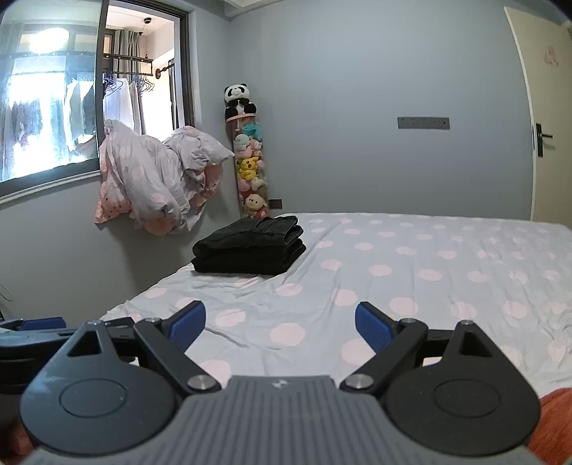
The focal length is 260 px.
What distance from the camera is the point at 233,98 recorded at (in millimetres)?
2066

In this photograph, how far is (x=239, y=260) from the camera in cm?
81.1

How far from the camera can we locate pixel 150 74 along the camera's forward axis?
89.36 inches

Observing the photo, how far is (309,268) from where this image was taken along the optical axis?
2.712ft

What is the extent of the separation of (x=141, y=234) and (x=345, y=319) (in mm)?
1380

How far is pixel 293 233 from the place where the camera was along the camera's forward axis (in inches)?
34.17

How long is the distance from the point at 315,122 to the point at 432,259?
5.454 feet

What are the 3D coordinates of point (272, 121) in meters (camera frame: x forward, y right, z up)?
(2.198, -0.081, 1.033)

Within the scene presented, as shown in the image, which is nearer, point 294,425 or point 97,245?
point 294,425

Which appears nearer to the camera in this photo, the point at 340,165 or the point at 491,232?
the point at 491,232

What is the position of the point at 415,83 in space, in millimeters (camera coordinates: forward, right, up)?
(1628, 1029, 1207)

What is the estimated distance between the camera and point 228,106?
2.102 m

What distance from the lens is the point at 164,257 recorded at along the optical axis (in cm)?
167.6

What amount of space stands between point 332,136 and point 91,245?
1888 millimetres

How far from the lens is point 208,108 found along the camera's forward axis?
1975 mm

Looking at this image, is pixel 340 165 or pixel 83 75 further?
pixel 340 165

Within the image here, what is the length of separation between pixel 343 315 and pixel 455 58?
213.0 centimetres

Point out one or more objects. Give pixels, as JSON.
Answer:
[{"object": "door", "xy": [547, 125]}, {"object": "orange cloth", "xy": [558, 422]}]
